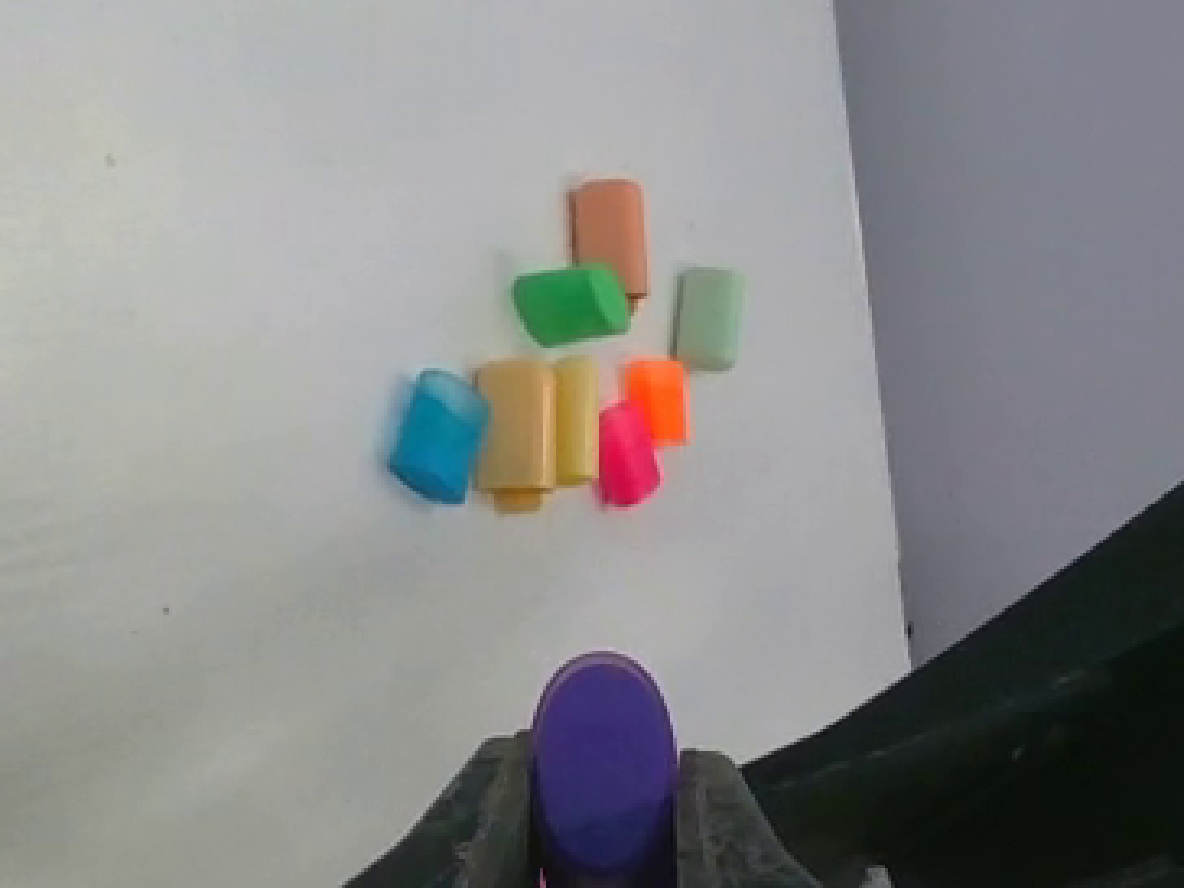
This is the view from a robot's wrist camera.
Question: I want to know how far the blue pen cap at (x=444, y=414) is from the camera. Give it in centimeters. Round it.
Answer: 36 cm

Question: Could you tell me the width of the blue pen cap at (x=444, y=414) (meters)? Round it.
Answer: 0.02 m

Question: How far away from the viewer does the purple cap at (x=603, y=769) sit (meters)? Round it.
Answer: 0.13 m

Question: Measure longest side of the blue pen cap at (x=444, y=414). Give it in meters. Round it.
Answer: 0.03 m

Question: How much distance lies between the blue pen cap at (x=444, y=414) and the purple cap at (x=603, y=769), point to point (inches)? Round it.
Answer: 10 in

